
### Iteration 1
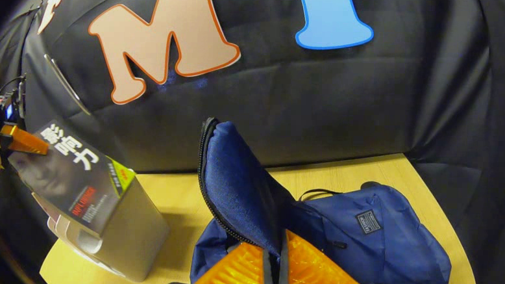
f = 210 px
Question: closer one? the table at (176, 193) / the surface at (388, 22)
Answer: The surface at (388, 22), I think.


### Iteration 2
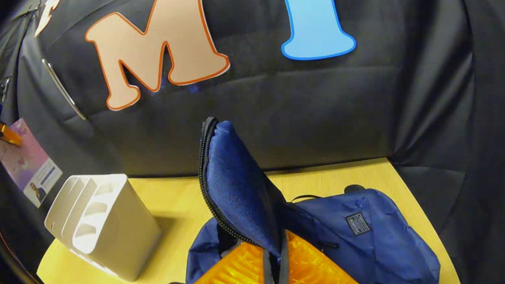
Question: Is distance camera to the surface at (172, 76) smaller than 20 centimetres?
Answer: no

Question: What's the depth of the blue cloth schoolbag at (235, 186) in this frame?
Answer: The blue cloth schoolbag at (235, 186) sits about 11.6 centimetres away.

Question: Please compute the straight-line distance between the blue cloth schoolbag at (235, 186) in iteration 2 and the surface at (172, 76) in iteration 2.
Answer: Just about 42.1 centimetres.

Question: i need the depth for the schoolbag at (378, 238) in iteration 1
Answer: Looks like 25.4 centimetres.

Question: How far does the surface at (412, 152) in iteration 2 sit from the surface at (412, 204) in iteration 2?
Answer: I'd say 20.4 centimetres.

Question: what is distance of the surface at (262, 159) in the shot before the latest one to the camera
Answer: The surface at (262, 159) in the shot before the latest one sits about 54.9 centimetres away.

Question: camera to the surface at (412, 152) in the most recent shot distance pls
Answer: 46.4 centimetres.

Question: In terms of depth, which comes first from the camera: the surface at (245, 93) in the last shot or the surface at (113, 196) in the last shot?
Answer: The closer one is the surface at (113, 196) in the last shot.

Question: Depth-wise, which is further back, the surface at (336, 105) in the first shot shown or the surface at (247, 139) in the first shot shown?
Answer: The surface at (247, 139) in the first shot shown is further away.

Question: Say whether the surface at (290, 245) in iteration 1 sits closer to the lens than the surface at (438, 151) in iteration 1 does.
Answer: yes

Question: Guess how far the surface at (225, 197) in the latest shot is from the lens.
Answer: Its depth is about 11.2 centimetres.

